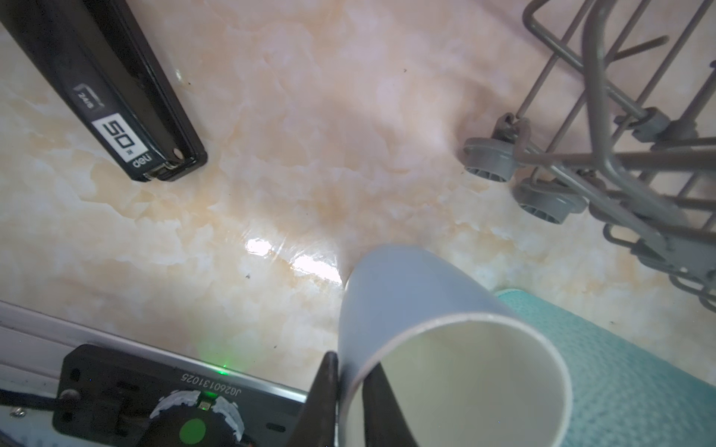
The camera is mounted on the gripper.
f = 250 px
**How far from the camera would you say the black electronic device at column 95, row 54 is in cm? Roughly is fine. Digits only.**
11

